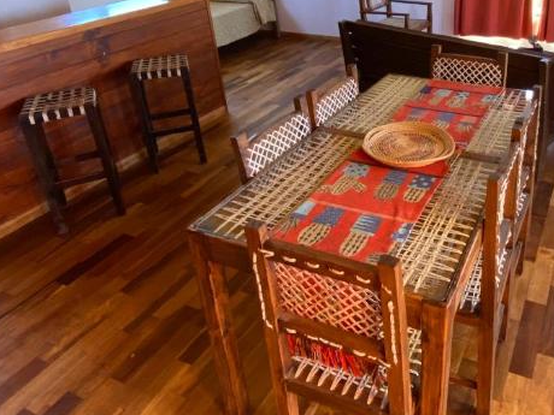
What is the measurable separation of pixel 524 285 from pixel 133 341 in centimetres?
164

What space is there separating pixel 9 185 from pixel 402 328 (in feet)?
8.34

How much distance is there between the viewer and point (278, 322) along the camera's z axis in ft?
4.50

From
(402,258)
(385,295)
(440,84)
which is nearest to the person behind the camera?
(385,295)

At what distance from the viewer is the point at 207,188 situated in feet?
10.7

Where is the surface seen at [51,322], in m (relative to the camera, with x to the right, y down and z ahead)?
(-0.88, 0.44, 2.51)

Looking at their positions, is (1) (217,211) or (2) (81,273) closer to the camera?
(1) (217,211)

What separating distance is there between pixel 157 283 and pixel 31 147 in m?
0.96

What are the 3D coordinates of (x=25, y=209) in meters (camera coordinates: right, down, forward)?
(-1.29, -0.03, 3.17)

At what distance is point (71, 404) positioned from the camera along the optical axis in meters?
2.15

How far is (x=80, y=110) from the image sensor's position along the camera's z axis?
280 cm

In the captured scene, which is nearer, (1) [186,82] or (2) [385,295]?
(2) [385,295]

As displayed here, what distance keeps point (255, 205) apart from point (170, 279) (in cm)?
111

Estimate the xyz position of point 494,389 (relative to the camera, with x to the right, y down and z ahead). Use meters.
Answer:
(0.78, 0.64, 1.84)

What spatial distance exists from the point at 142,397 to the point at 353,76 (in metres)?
1.48

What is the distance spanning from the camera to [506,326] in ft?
6.63

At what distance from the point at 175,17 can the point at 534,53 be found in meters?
2.37

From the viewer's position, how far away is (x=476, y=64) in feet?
7.46

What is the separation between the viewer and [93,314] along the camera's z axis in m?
2.51

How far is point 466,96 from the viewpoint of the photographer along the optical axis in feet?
6.88

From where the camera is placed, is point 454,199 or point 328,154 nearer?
point 454,199

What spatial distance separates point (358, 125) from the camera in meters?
2.00

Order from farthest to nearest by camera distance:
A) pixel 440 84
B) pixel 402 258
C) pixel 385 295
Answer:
1. pixel 440 84
2. pixel 402 258
3. pixel 385 295
